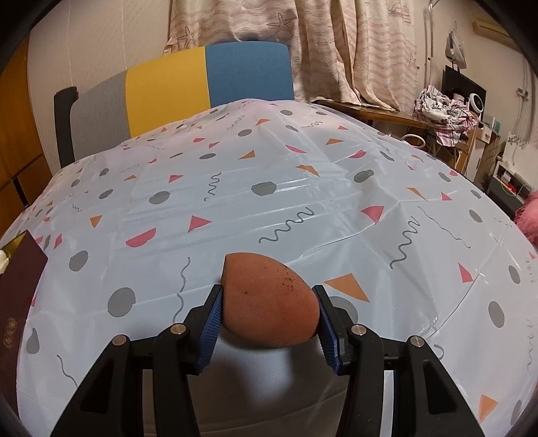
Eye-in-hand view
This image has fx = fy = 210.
<question>Can you tell whether the brown egg-shaped sponge is broader than 71 mm?
A: Yes
B: No</question>
<answer>B</answer>
<question>Find the distance between the patterned tablecloth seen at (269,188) and the brown egg-shaped sponge seen at (269,303).
A: 181 mm
B: 286 mm
C: 114 mm
D: 72 mm</question>
<answer>A</answer>
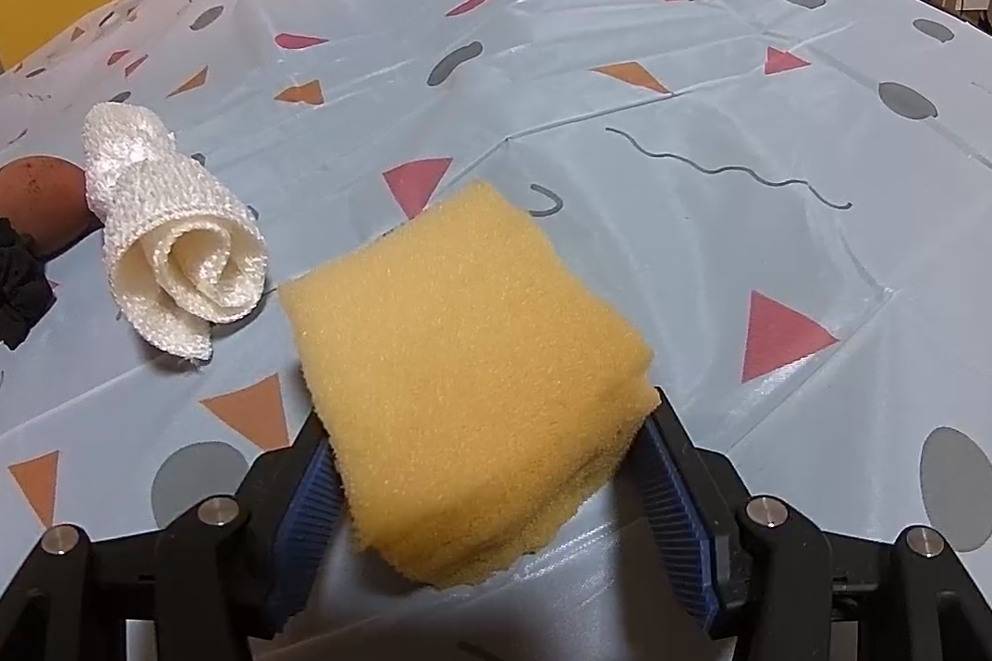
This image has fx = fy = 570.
<question>Can you tell whether the yellow sponge is broader than 35 mm?
A: No
B: Yes</question>
<answer>B</answer>
<question>Find the distance between the rolled white cloth seen at (178,243) and the yellow sponge seen at (470,373).
A: 33 mm
B: 173 mm
C: 100 mm
D: 57 mm</question>
<answer>C</answer>
